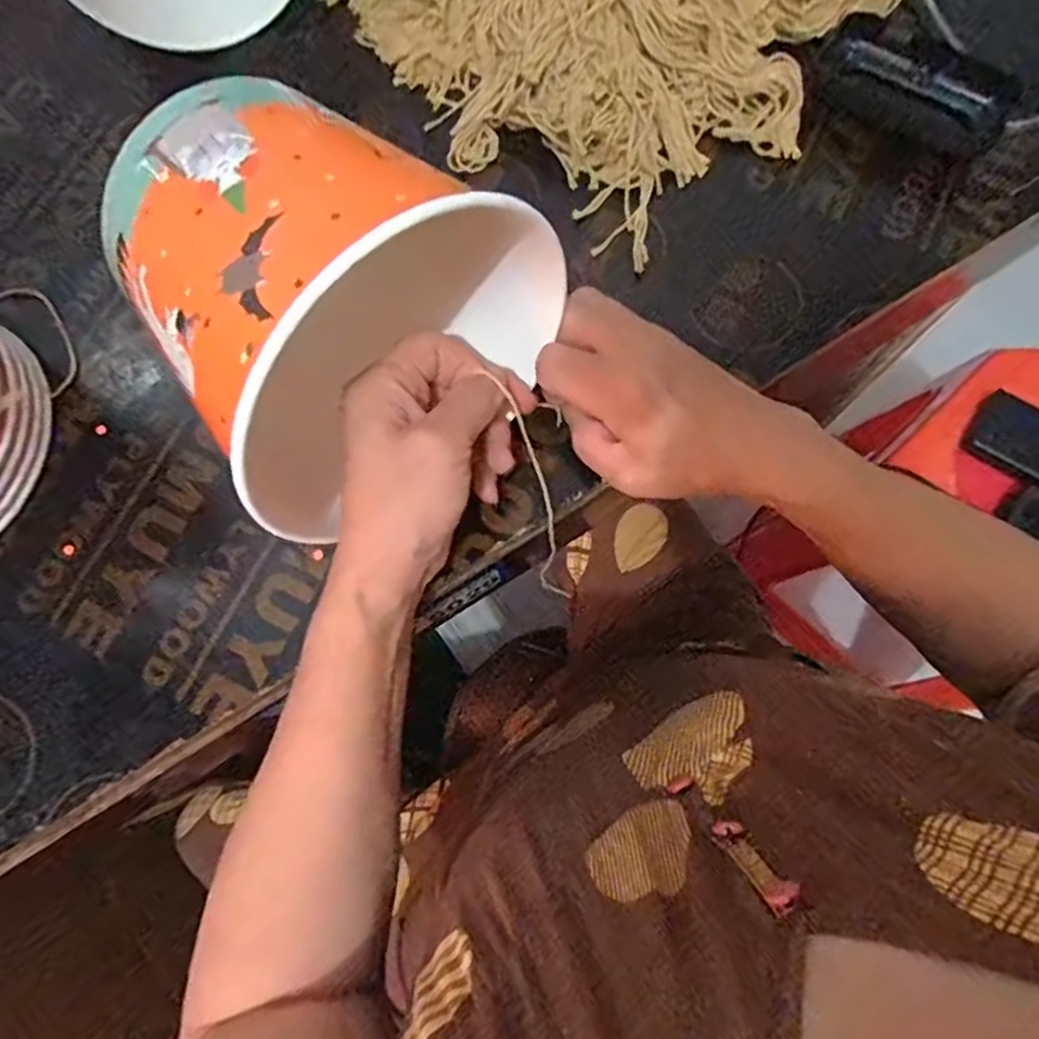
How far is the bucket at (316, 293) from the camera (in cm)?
27.0
